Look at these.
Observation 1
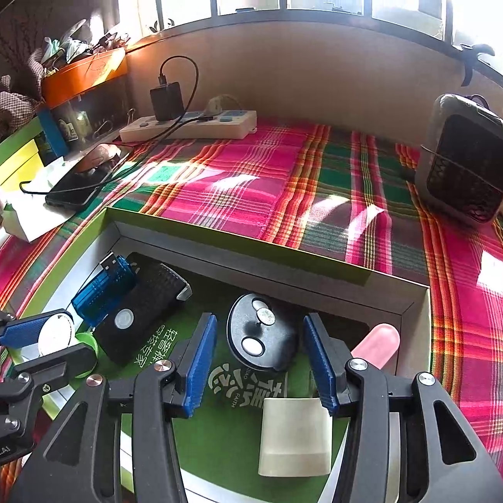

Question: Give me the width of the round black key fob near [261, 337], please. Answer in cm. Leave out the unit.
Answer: 3.8

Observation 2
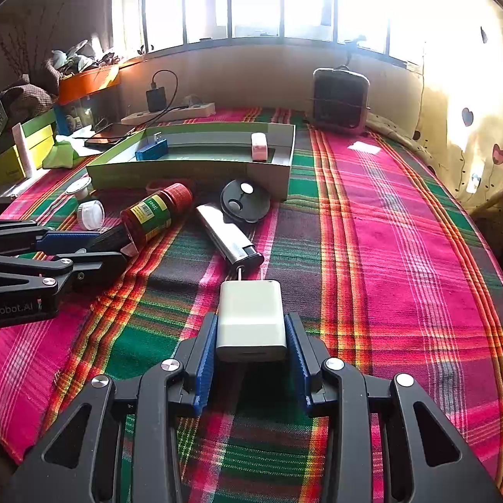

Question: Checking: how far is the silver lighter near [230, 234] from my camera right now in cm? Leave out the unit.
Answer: 16.8

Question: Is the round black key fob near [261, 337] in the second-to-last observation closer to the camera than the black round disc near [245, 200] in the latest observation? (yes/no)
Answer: Yes

